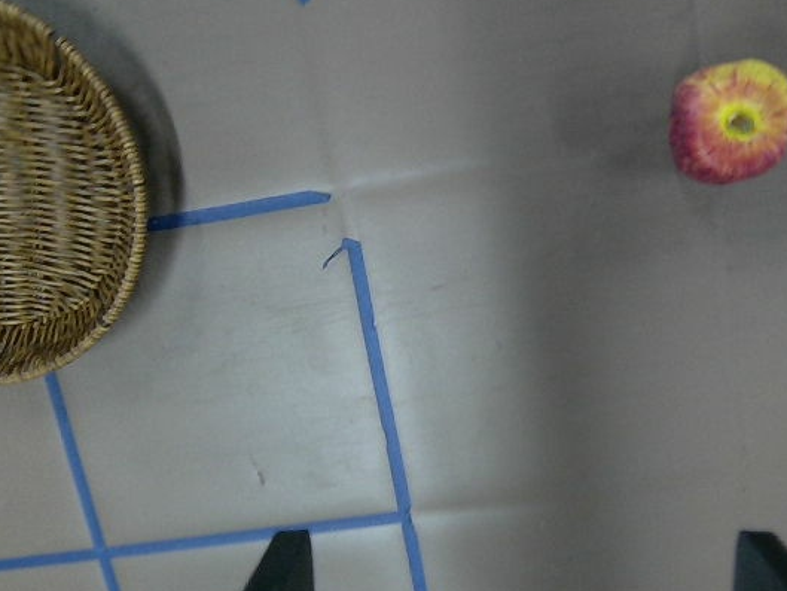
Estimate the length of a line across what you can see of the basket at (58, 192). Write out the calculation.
Actual size ≈ 20.2 cm
Edges: (59, 37), (59, 366)
Apparent size = 366 − 37 = 329 px
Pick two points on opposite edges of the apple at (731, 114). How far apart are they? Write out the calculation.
Actual size ≈ 6.3 cm
Edges: (731, 63), (731, 182)
Apparent size = 182 − 63 = 119 px
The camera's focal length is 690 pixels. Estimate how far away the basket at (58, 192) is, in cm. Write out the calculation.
Depth = focal length × actual size ÷ apparent size = 690 × 20.2 ÷ 329 = 42.4 cm
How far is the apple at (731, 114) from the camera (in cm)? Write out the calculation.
Depth = focal length × actual size ÷ apparent size = 690 × 6.3 ÷ 119 = 36.5 cm
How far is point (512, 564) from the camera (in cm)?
50.1
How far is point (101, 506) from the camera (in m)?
0.512
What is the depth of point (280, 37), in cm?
43.8
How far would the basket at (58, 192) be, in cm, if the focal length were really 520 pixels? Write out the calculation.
Depth = focal length × actual size ÷ apparent size = 520 × 20.2 ÷ 329 = 31.9 cm
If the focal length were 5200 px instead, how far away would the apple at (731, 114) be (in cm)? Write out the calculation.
Depth = focal length × actual size ÷ apparent size = 5200 × 6.3 ÷ 119 = 275.3 cm
